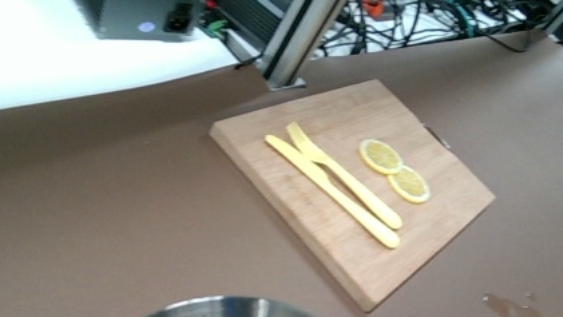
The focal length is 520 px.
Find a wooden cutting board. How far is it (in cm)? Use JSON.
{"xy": [347, 115], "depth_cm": 64.1}
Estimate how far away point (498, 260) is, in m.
0.637
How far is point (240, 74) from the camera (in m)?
0.599
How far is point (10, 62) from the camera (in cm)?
47.3
